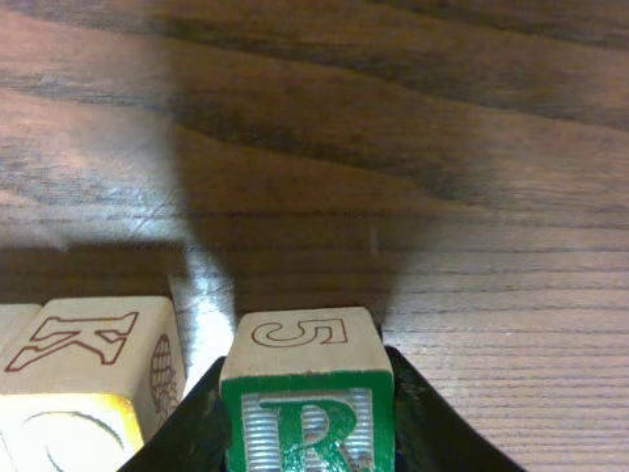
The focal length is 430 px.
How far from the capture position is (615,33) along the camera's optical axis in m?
0.081

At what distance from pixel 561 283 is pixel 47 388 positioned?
0.111 m

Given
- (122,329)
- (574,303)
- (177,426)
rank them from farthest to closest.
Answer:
(574,303) > (122,329) > (177,426)

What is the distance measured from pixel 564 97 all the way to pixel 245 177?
0.214 ft

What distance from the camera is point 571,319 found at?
0.354 feet

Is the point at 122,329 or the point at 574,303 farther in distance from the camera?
the point at 574,303

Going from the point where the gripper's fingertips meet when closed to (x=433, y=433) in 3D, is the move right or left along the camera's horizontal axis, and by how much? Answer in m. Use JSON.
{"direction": "right", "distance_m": 0.021}

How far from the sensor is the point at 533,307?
0.106m

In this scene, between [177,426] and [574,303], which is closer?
[177,426]

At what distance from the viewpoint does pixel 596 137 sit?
89 mm

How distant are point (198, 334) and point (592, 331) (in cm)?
9.9

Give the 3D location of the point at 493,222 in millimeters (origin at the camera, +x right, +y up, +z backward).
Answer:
(39, 3, -95)

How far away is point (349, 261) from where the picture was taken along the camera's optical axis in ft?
0.318

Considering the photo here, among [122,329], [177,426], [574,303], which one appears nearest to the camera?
[177,426]

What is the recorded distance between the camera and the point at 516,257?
0.099 m

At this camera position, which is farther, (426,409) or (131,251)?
(131,251)

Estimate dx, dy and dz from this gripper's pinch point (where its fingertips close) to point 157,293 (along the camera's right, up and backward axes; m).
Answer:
(-0.032, 0.021, -0.002)

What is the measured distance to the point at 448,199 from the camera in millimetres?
92

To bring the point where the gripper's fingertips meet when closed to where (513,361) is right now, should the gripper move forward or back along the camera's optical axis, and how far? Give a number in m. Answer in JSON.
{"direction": "forward", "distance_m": 0.017}

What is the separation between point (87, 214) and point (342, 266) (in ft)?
0.186

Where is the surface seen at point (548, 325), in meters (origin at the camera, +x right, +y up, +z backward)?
(0.058, -0.022, -0.108)

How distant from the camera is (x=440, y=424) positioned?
0.063m

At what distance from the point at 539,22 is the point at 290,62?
4.6 cm

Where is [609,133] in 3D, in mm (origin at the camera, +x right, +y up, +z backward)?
(60, 21, -89)

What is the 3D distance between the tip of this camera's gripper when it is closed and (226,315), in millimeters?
24

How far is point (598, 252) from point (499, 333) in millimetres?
29

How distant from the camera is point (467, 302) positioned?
0.104m
